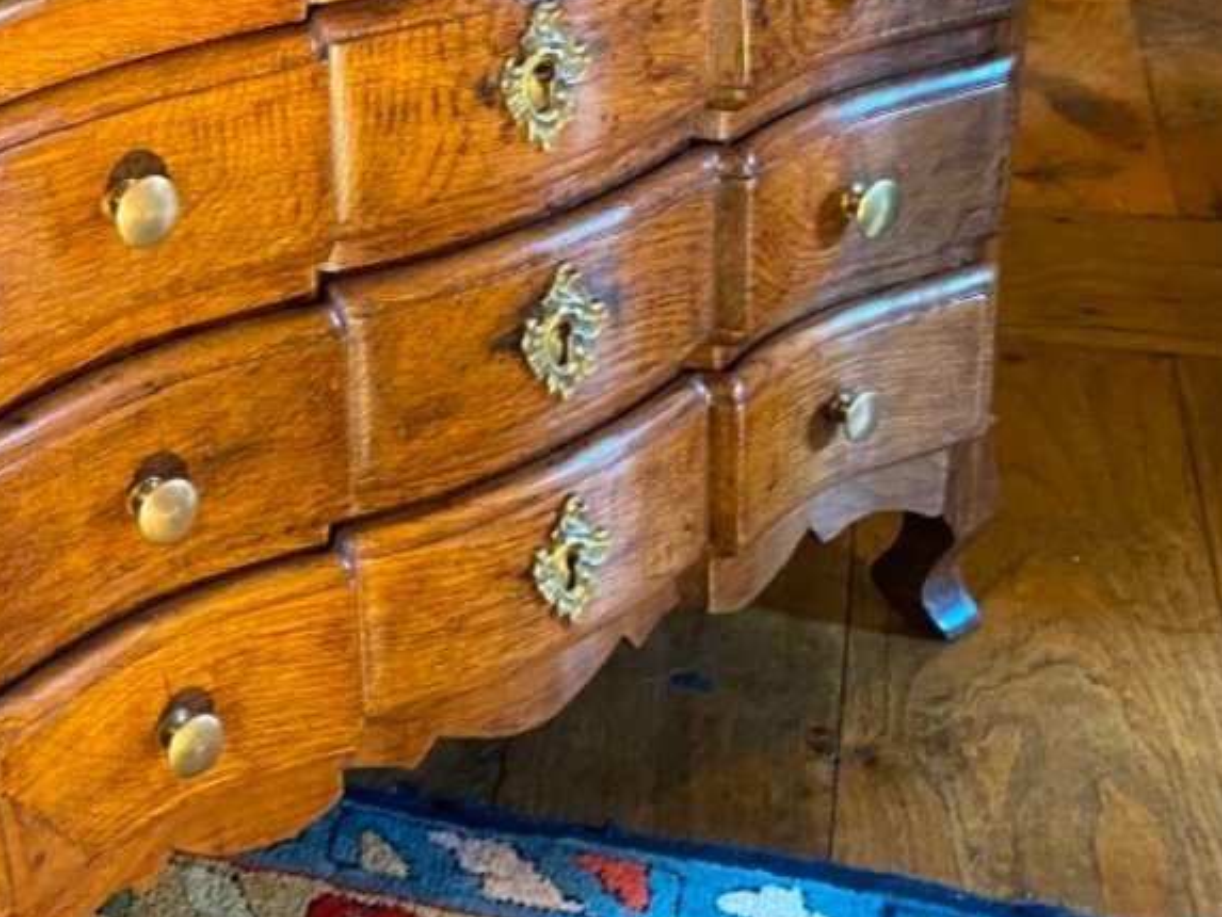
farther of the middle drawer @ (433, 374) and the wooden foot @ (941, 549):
wooden foot
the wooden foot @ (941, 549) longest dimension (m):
0.10
